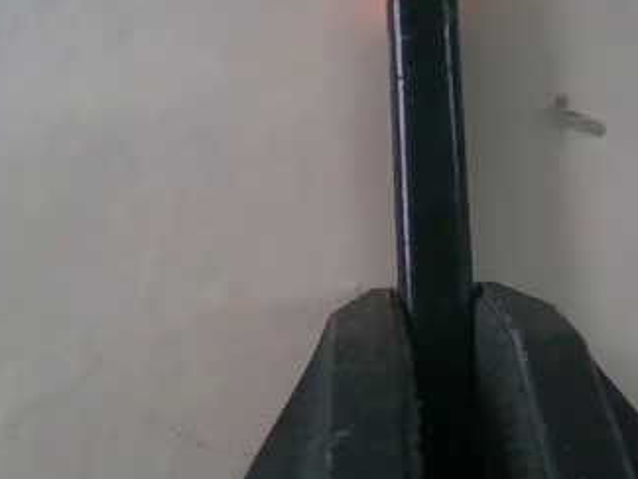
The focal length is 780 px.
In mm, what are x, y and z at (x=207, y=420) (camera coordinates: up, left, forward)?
(-22, 13, 94)

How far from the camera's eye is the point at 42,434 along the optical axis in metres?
0.10

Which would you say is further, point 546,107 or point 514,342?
point 546,107

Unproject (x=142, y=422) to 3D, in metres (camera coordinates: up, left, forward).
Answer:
(-0.022, 0.021, 0.094)

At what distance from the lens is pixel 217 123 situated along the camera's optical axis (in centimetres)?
10.5

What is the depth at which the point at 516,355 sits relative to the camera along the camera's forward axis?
0.249 feet

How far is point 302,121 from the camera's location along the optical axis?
0.10 meters

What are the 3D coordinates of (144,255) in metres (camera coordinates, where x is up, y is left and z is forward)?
(-0.002, 0.022, 0.101)

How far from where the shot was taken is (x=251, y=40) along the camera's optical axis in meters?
0.11

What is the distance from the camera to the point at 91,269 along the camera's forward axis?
101 millimetres

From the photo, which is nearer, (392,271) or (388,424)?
(388,424)

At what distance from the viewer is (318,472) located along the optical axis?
6.3 centimetres

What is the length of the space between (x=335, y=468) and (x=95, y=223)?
0.05 meters

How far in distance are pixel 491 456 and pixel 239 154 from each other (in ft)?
0.17

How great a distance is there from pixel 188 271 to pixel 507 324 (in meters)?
0.04

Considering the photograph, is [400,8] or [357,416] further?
[400,8]

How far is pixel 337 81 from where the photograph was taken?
0.10 meters

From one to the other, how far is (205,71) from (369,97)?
0.074 ft

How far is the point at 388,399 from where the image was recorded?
0.07 meters

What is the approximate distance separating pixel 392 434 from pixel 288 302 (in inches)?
1.37
